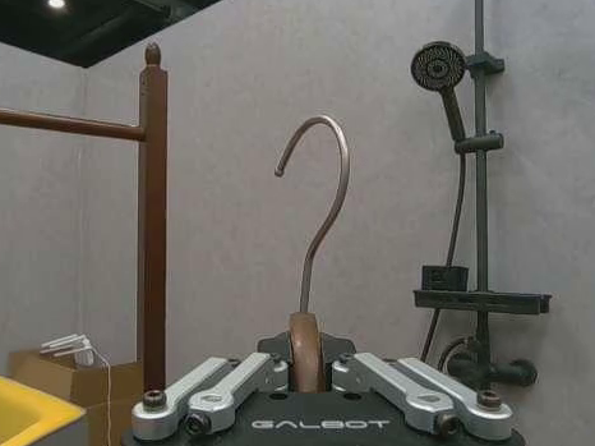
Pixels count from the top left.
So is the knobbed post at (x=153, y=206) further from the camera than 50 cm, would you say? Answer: yep
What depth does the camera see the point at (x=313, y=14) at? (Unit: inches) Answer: roughly 62.7 in
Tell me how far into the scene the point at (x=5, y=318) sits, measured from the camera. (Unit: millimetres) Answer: roughly 2081 mm
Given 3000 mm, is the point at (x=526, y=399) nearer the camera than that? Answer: yep
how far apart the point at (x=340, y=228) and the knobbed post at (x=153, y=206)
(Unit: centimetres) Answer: roughly 76.5 cm
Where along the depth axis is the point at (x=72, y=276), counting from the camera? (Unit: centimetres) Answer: roughly 234.8 cm
